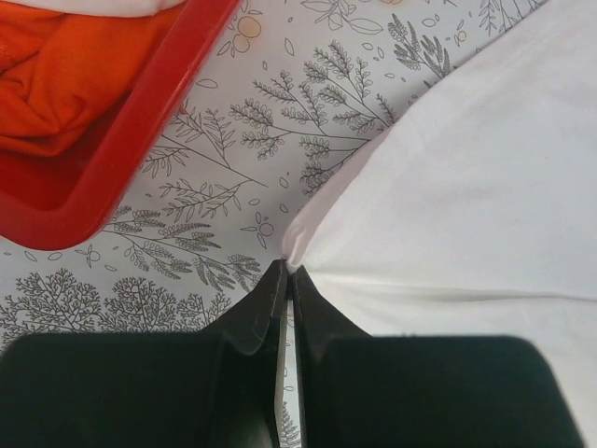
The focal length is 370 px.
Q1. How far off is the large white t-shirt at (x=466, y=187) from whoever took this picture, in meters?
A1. 0.234 m.

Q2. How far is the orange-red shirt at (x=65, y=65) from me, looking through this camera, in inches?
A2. 6.1 in.

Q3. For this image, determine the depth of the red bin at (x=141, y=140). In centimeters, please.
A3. 12.6 cm.

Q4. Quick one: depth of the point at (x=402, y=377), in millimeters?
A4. 31 mm.

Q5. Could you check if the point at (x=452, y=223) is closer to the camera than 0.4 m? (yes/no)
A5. Yes.

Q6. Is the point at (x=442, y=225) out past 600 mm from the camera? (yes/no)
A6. No.

